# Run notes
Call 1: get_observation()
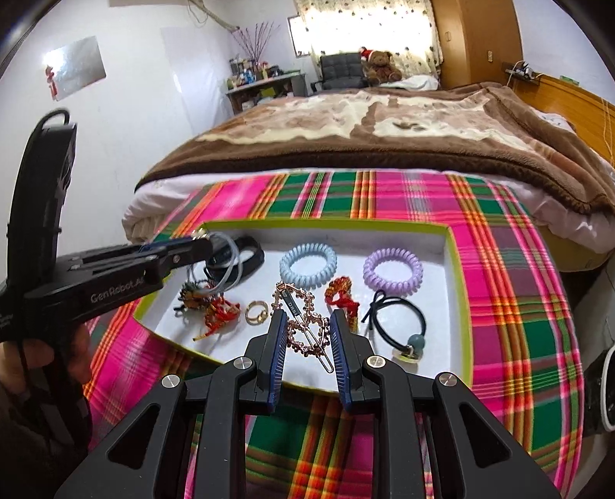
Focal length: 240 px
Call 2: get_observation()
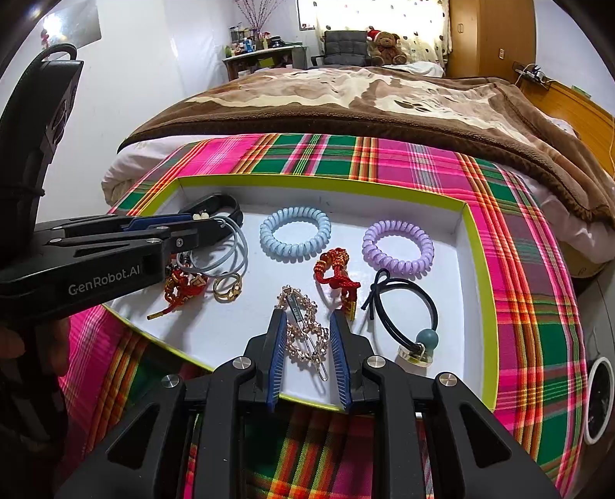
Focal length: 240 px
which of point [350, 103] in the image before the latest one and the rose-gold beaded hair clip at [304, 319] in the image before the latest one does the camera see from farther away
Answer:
point [350, 103] in the image before the latest one
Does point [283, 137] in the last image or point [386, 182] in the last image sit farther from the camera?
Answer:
point [283, 137] in the last image
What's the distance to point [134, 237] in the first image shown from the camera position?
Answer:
~0.700 m
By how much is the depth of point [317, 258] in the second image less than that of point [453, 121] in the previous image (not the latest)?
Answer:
0.598 m
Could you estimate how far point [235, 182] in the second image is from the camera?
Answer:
~0.206 m
